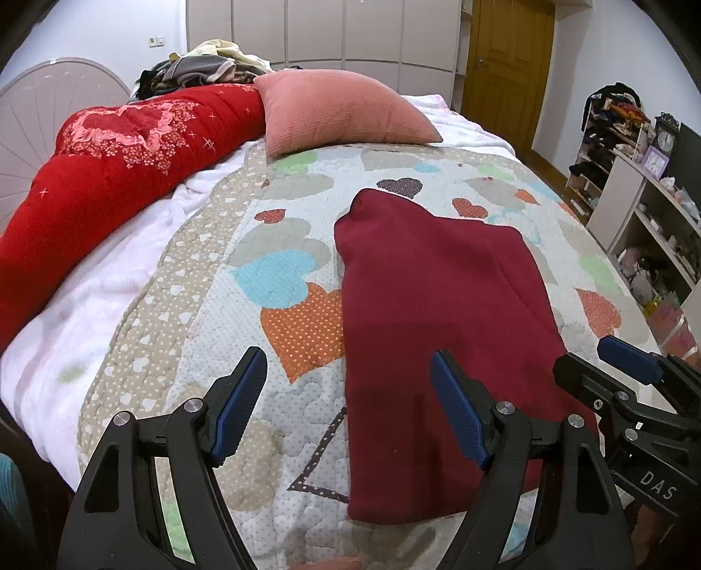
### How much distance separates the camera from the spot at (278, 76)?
About 54.0 centimetres

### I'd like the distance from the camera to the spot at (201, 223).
About 34.0 centimetres

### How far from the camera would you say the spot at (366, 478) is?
About 12.1 centimetres

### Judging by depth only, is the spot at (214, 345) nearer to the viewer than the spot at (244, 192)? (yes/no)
Yes

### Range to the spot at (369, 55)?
About 142.4 centimetres

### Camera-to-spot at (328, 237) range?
About 32.3 centimetres

